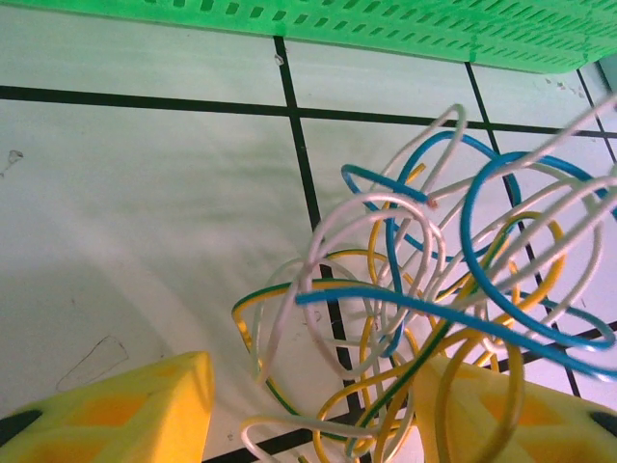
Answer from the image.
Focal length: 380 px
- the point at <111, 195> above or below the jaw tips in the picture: above
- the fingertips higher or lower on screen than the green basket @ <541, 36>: lower
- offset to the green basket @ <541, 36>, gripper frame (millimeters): 94 right, then 76 up, then 106 forward
